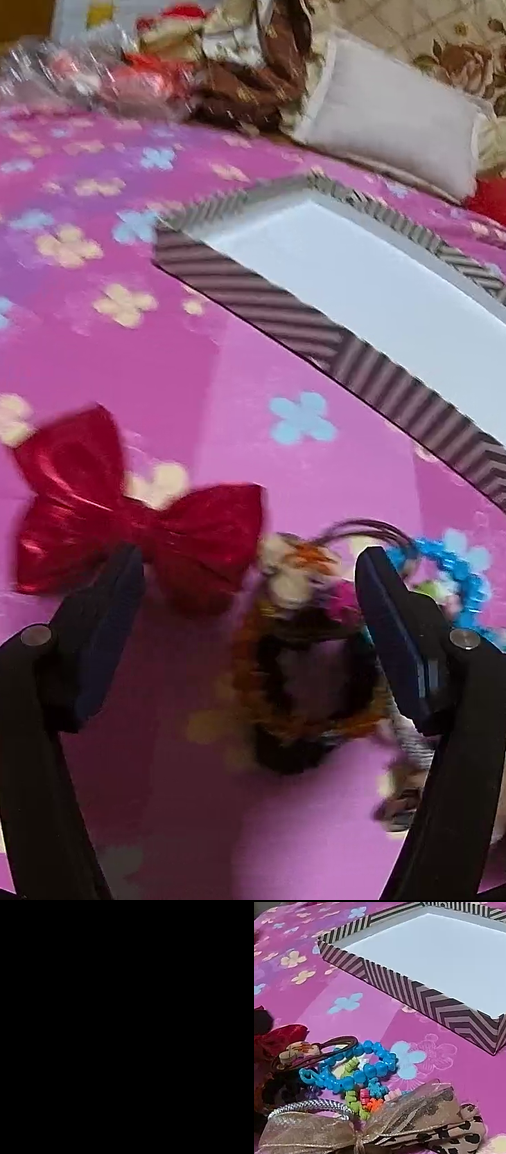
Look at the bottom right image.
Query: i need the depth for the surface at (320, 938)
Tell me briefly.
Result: The camera is 420mm from the surface at (320, 938).
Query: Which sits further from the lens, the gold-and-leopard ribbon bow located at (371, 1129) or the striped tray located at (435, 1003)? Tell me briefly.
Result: Probably the striped tray.
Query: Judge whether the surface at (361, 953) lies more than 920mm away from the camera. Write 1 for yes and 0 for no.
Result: 0
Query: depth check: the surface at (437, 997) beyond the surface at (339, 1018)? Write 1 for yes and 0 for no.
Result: 0
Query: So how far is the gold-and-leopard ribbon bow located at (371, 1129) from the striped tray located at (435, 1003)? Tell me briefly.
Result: The distance is about 127mm.
